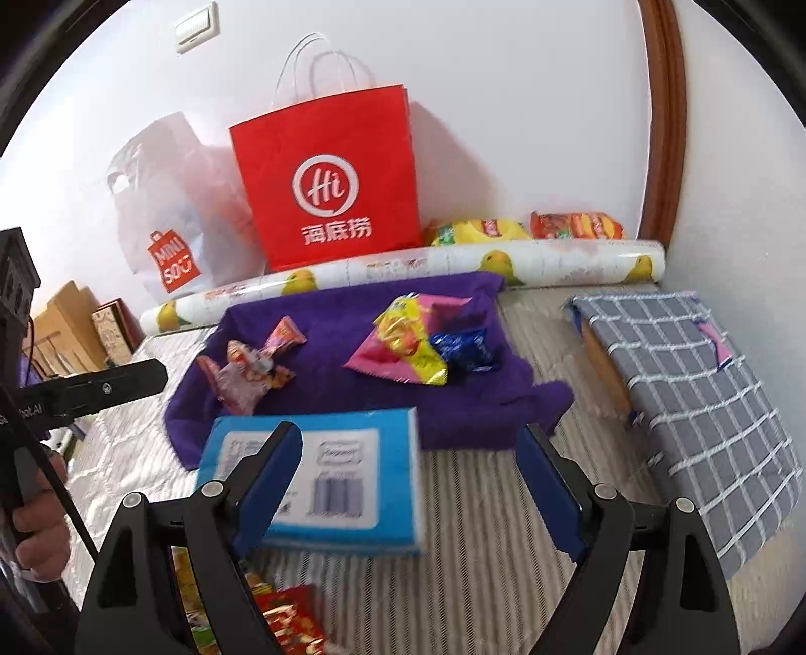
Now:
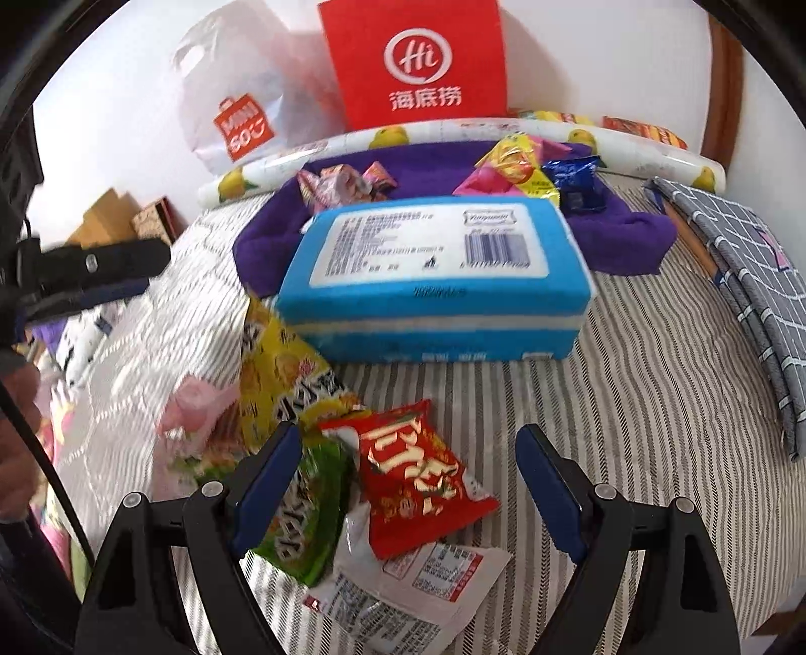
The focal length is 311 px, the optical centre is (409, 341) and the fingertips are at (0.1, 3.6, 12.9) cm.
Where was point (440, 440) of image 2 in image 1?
[308, 622]
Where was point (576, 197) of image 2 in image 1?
[467, 363]
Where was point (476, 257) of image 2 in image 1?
[319, 506]
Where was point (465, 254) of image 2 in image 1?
[311, 502]
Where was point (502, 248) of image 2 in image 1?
[341, 496]
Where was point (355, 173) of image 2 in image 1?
[253, 357]
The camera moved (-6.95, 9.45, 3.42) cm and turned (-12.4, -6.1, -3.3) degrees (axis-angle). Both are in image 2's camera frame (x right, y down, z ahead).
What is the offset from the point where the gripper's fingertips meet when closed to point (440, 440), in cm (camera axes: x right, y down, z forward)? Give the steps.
Same point in image 1: (308, 622)
Lens distortion: too large to triangulate
Depth ~ 13.0 cm
Right of the camera ~ 1.4 cm
Down from the camera ~ 4.3 cm
From the fingertips = (right, down, depth) - fingertips = (1.4, 4.3, 13.0) - (0.1, 3.6, 12.9) = (1.3, 0.7, 0.1) cm
Is that point where the fingertips would close? yes
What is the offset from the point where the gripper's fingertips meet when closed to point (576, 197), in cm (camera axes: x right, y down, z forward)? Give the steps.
Same point in image 1: (467, 363)
Lens distortion: too large to triangulate
Depth ~ 22.4 cm
Right of the camera ~ 14.8 cm
Down from the camera ~ -12.8 cm
From the fingertips = (right, down, depth) - fingertips = (14.8, -12.8, 22.4) - (0.1, 3.6, 12.9) = (14.7, -16.4, 9.5) cm
Is that point where the fingertips would close? no
